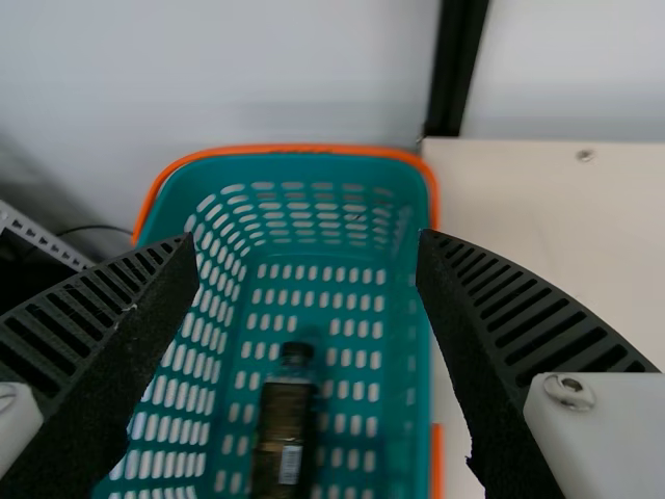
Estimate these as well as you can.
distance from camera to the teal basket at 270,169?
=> The depth is 17.3 inches.
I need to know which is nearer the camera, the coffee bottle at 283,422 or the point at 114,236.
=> I'd say the coffee bottle at 283,422.
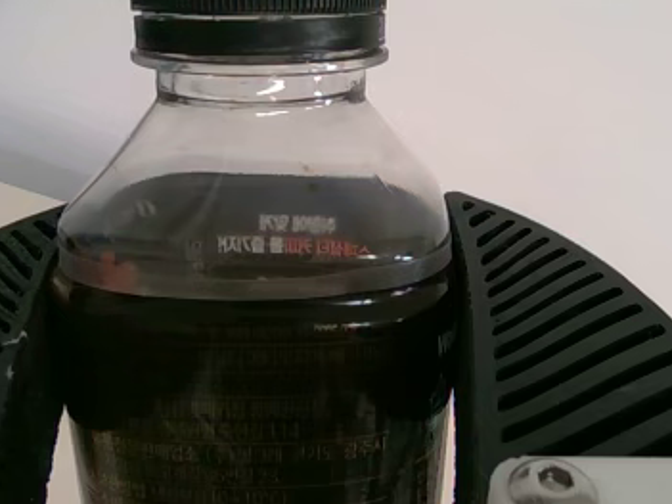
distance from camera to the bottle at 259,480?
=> The depth is 3.9 inches.
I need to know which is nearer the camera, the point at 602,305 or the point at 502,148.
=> I'd say the point at 602,305.
